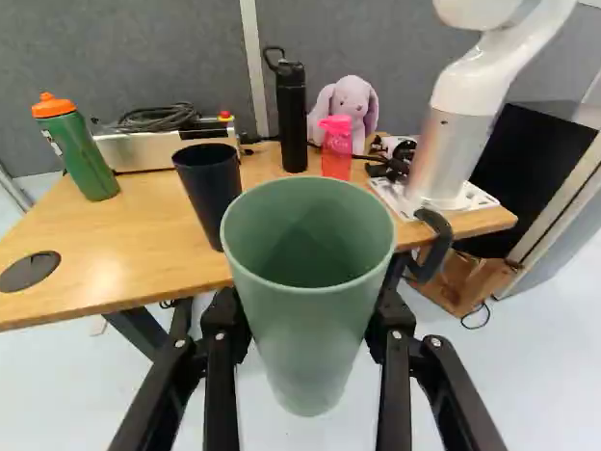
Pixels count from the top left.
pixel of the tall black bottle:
(290, 121)
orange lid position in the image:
(54, 107)
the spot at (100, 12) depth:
59 cm
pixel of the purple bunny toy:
(352, 103)
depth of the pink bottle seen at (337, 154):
50 cm
